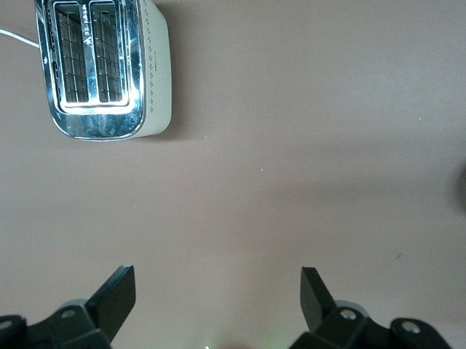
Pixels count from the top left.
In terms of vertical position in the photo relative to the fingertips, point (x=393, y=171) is further up.
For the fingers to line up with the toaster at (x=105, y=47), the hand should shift 8 in left.
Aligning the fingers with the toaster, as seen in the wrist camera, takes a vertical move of 9 in up.
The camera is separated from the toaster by 17 in.
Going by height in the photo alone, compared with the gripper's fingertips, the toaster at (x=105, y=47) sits higher.
